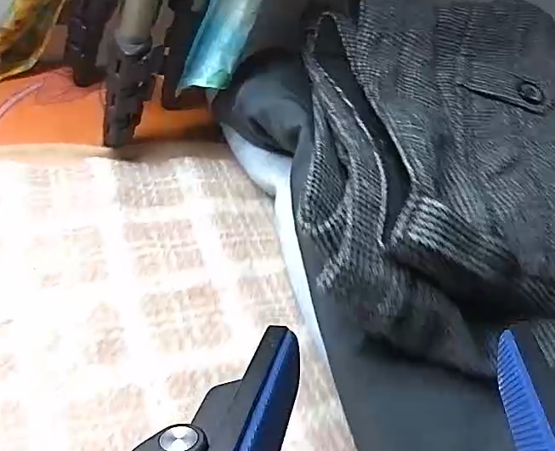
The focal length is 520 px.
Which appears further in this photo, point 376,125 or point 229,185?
point 229,185

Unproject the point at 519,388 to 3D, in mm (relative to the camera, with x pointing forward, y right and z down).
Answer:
(93, 47, 33)

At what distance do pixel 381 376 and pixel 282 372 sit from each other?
3.61 inches

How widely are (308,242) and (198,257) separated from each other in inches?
2.84

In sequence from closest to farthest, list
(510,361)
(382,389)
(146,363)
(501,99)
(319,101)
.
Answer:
(510,361), (382,389), (146,363), (319,101), (501,99)

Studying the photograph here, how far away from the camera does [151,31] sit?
0.239m

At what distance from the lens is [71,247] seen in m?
0.231

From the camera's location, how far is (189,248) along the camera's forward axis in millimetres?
255

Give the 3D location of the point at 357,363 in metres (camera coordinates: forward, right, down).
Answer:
(0.189, 0.028, 0.052)

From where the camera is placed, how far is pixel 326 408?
22.1 cm

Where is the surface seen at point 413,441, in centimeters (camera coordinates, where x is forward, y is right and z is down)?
(16.9, 4.5, 7.7)

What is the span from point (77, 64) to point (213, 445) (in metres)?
0.274

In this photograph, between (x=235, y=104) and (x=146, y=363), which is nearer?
(x=146, y=363)

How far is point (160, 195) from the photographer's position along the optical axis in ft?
0.882

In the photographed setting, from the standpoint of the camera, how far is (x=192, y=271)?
247 millimetres

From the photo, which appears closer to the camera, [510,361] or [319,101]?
[510,361]

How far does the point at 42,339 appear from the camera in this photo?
19.8cm

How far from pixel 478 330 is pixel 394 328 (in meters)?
0.038

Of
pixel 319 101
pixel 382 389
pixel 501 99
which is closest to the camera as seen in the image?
pixel 382 389

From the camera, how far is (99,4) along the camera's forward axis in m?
0.265

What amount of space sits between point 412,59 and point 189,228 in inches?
5.89

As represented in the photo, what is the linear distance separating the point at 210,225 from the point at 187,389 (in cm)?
9.0

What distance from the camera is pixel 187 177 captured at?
282mm
